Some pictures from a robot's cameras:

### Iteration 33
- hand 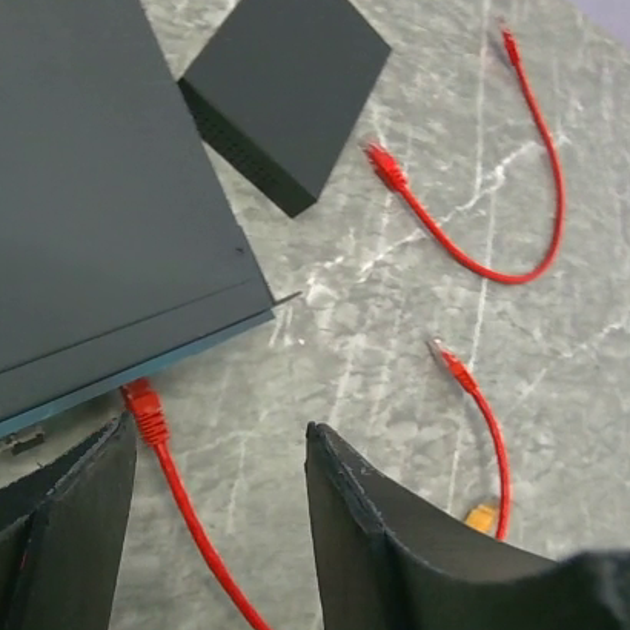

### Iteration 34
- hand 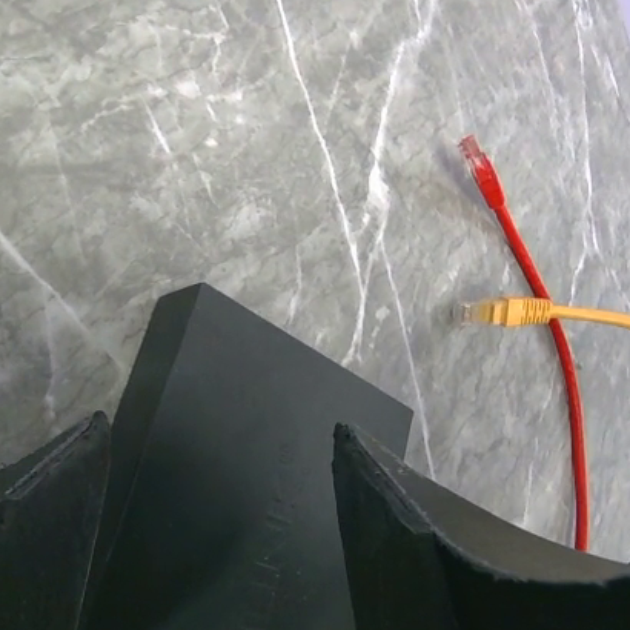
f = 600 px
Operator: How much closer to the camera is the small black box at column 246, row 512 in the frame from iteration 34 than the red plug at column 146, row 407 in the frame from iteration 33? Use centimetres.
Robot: 9.0 centimetres
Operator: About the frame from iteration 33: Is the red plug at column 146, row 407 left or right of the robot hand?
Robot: left
